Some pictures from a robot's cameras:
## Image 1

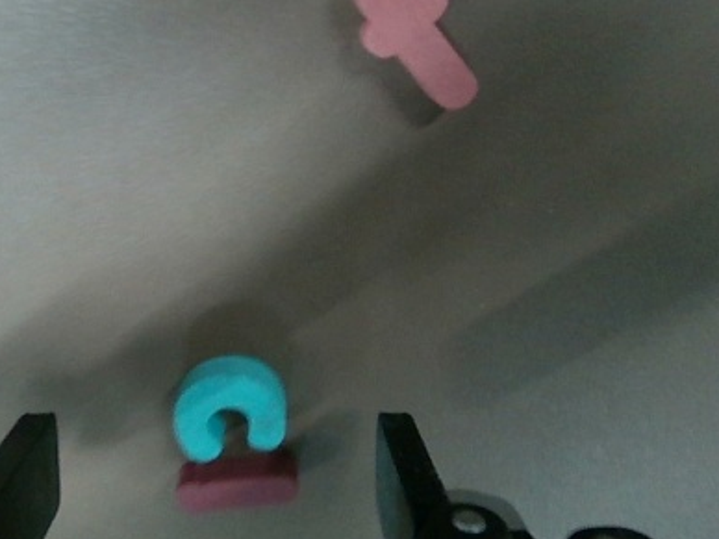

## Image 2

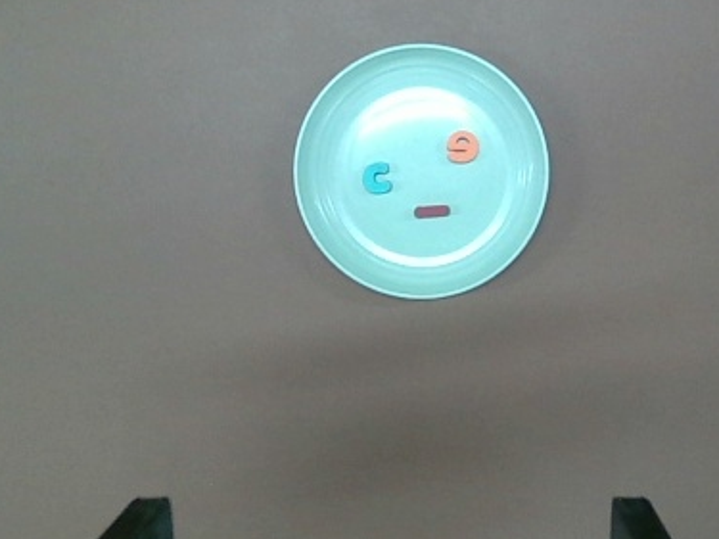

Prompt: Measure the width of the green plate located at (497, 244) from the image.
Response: About 199 millimeters.

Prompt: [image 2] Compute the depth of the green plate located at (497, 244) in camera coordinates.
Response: About 593 millimeters.

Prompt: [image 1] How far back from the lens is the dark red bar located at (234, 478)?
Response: About 162 millimeters.

